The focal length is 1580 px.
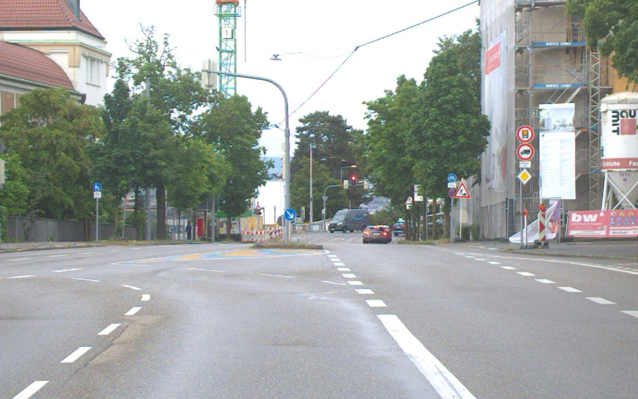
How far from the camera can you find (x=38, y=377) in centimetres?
1331

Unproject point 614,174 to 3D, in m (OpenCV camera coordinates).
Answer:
(14.21, -1.22, 76.28)

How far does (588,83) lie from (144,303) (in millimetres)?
55409

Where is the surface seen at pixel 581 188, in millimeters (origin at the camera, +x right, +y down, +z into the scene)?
(11915, -486, 71802)

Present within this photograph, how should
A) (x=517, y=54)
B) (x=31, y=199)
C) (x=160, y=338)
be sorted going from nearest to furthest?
(x=160, y=338) → (x=31, y=199) → (x=517, y=54)

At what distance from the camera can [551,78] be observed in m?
77.9

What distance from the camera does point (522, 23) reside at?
77406mm

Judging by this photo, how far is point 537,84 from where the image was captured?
79764 millimetres

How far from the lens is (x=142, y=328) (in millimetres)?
18371

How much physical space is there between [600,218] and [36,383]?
5982cm

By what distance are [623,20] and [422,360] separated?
129 feet

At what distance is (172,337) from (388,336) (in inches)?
94.0

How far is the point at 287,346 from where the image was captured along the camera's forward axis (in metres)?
16.2

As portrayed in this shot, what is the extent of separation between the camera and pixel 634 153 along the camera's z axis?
70695 mm

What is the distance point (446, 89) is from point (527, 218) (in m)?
7.29

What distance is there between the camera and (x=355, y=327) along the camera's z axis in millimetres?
18896

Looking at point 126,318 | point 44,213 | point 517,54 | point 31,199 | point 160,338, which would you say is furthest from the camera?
point 517,54

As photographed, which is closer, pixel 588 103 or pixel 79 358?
pixel 79 358

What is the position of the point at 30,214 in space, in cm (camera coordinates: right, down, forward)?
(-1266, 64, 6947)

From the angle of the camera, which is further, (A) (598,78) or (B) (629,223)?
(A) (598,78)

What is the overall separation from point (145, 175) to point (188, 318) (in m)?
58.7

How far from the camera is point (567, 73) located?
77.0 meters
